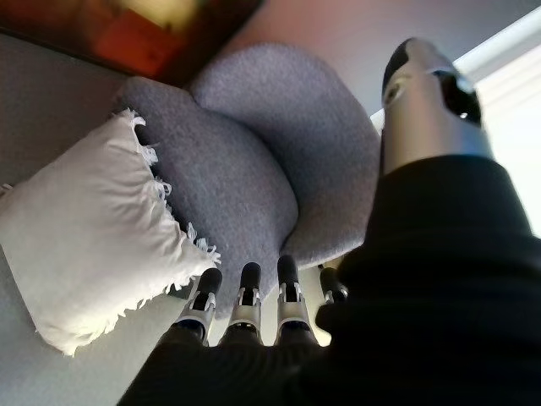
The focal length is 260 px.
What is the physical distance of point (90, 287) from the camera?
46.9 centimetres

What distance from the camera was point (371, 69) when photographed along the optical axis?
0.988 meters

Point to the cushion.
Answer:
(94, 237)

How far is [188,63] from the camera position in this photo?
125.2 cm

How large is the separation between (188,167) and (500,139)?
5.061 feet

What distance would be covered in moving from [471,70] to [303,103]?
2.855ft

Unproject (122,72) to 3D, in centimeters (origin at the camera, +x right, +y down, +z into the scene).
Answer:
(-60.3, -57.8, 110.5)

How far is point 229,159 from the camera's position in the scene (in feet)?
2.247

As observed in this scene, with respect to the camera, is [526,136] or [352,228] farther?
[526,136]

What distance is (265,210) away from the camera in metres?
0.719

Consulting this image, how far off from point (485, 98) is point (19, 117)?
1870 millimetres

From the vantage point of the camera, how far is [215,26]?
3.756 feet

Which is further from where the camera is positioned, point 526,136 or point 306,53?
point 526,136

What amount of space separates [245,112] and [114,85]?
577 mm

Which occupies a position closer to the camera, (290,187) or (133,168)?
(133,168)

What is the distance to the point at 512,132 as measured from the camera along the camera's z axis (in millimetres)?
1253

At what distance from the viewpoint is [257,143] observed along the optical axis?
92.1cm

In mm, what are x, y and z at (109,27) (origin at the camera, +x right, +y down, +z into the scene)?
(-564, -657, 939)
